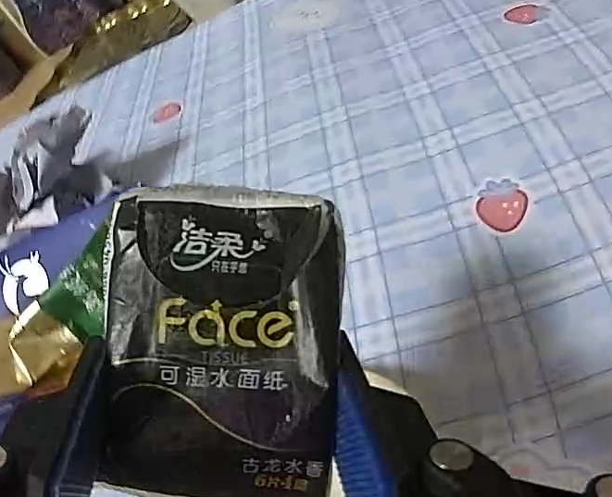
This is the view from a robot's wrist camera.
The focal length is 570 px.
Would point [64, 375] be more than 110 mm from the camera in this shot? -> Yes.
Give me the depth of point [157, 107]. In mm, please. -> About 430 mm.
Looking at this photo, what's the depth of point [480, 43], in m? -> About 0.323 m.
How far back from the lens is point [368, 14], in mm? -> About 396 mm.
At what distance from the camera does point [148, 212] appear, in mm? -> About 116 mm.
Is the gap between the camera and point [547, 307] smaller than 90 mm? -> No.
